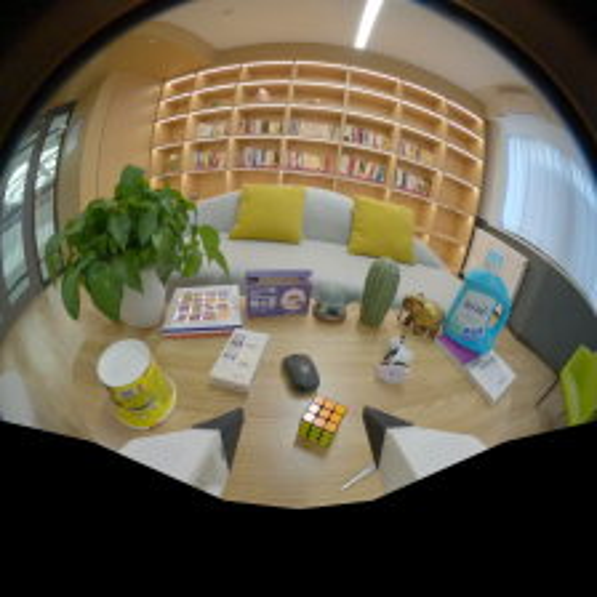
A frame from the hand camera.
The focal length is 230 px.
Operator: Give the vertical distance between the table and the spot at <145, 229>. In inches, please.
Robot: 10.1
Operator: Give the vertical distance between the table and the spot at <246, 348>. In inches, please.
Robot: 1.0
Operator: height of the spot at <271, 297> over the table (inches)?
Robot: 2.1
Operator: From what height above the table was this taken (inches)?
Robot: 13.9
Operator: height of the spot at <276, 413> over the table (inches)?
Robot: 0.0
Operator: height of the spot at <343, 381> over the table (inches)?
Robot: 0.0
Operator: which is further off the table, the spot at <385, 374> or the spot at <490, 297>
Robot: spot at <490, 297>
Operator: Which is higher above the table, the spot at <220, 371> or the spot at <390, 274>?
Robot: spot at <390, 274>
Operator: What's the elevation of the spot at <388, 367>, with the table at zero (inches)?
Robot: 1.5
